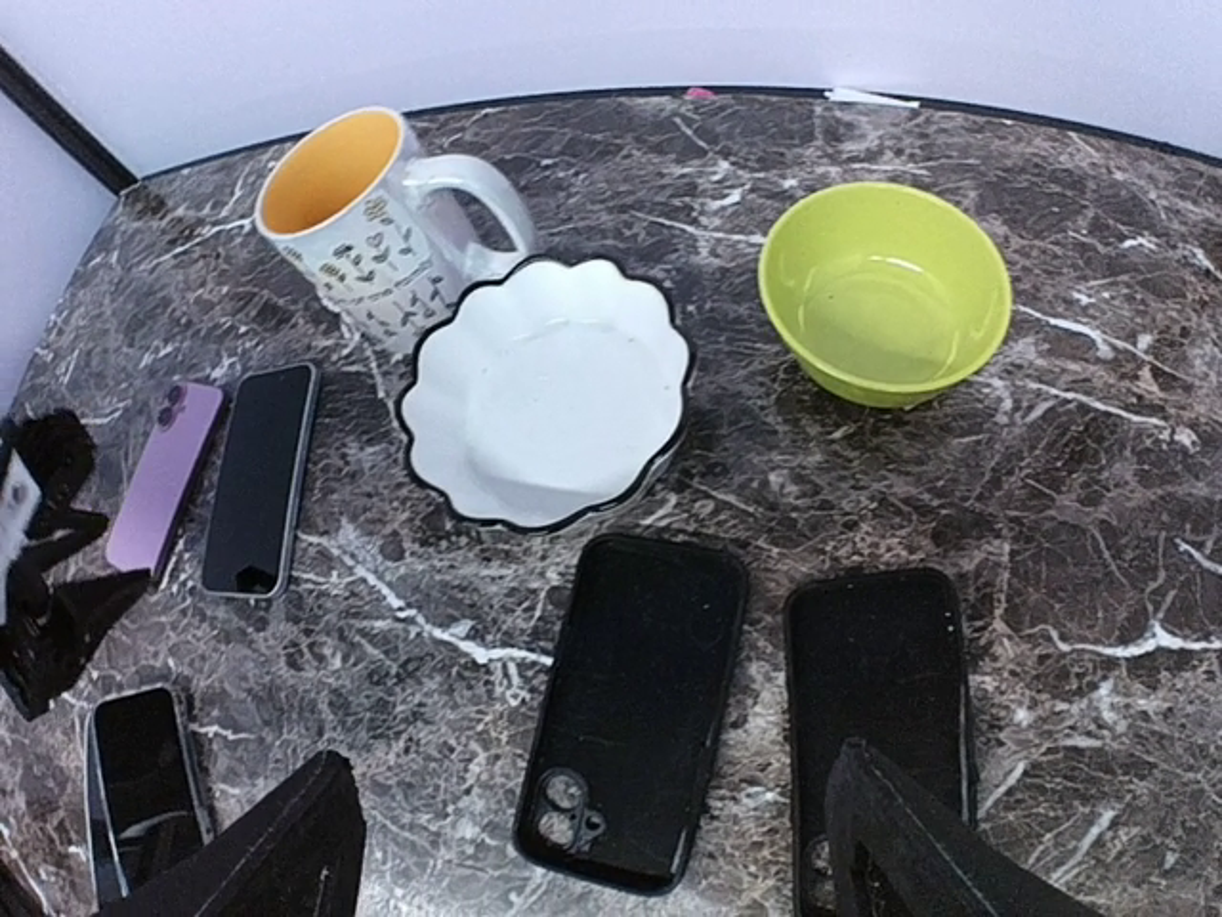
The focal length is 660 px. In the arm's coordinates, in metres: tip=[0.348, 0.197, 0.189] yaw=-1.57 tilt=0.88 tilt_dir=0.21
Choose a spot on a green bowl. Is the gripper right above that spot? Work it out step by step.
Green bowl: at (884, 287)
Where the gripper would land: (700, 751)
Gap right in the picture ≈ 0.107 m
Gap up in the picture ≈ 0.205 m
Picture right, in the arm's axes = (cos(yaw), sin(yaw)) = (cos(-1.57), sin(-1.57)) = (0.001, -1.000)
Picture up, in the arm's axes = (-sin(yaw), cos(yaw)) = (1.000, 0.001)
Move = gap right * picture right + gap up * picture up = 0.107 * (0.001, -1.000) + 0.205 * (1.000, 0.001) = (0.205, -0.107) m
Goal = tip + move = (0.348, 0.197) + (0.205, -0.107) = (0.553, 0.090) m
Distance to move = sqrt(0.205^2 + (-0.107)^2) = 0.231 m
Lined up (within 0.02 m)? 0.231 >= 0.02, so no
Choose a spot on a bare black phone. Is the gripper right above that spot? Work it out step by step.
Bare black phone: at (646, 648)
Where the gripper would land: (700, 751)
Gap right in the picture ≈ -0.021 m
Gap up in the picture ≈ 0.045 m
Picture right, in the arm's axes = (cos(yaw), sin(yaw)) = (cos(-1.57), sin(-1.57)) = (0.001, -1.000)
Picture up, in the arm's axes = (-sin(yaw), cos(yaw)) = (1.000, 0.001)
Move = gap right * picture right + gap up * picture up = -0.021 * (0.001, -1.000) + 0.045 * (1.000, 0.001) = (0.045, 0.021) m
Goal = tip + move = (0.348, 0.197) + (0.045, 0.021) = (0.393, 0.218) m
Distance to move = sqrt(0.045^2 + 0.021^2) = 0.050 m
Lined up (within 0.02 m)? 0.050 >= 0.02, so no
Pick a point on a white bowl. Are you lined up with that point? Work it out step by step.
White bowl: at (541, 411)
Where the gripper would land: (700, 751)
Gap right in the picture ≈ -0.069 m
Gap up in the picture ≈ 0.160 m
Picture right, in the arm's axes = (cos(yaw), sin(yaw)) = (cos(-1.57), sin(-1.57)) = (0.001, -1.000)
Picture up, in the arm's axes = (-sin(yaw), cos(yaw)) = (1.000, 0.001)
Move = gap right * picture right + gap up * picture up = -0.069 * (0.001, -1.000) + 0.160 * (1.000, 0.001) = (0.160, 0.069) m
Goal = tip + move = (0.348, 0.197) + (0.160, 0.069) = (0.508, 0.266) m
Distance to move = sqrt(0.160^2 + 0.069^2) = 0.174 m
Lined up (within 0.02 m)? 0.174 >= 0.02, so no
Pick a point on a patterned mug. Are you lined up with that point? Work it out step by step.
Patterned mug: at (358, 209)
Where the gripper would land: (700, 751)
Gap right in the picture ≈ -0.121 m
Gap up in the picture ≈ 0.215 m
Picture right, in the arm's axes = (cos(yaw), sin(yaw)) = (cos(-1.57), sin(-1.57)) = (0.001, -1.000)
Picture up, in the arm's axes = (-sin(yaw), cos(yaw)) = (1.000, 0.001)
Move = gap right * picture right + gap up * picture up = -0.121 * (0.001, -1.000) + 0.215 * (1.000, 0.001) = (0.215, 0.121) m
Goal = tip + move = (0.348, 0.197) + (0.215, 0.121) = (0.563, 0.318) m
Distance to move = sqrt(0.215^2 + 0.121^2) = 0.247 m
Lined up (within 0.02 m)? 0.247 >= 0.02, so no
